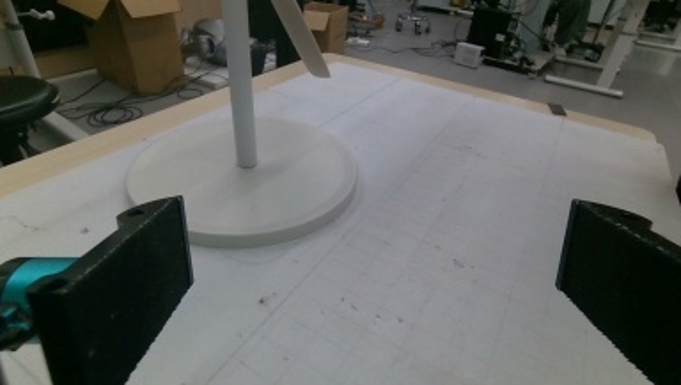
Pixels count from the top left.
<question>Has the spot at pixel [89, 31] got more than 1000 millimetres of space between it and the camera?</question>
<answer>yes</answer>
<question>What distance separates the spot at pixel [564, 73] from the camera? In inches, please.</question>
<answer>120.2 inches</answer>
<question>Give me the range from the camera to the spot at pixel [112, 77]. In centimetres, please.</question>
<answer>215.8 centimetres</answer>
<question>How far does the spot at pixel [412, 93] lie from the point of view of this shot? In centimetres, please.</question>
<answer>60.7 centimetres</answer>
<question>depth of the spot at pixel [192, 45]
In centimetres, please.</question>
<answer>242.5 centimetres</answer>
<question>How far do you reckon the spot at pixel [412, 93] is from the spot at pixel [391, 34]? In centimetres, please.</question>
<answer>340.8 centimetres</answer>
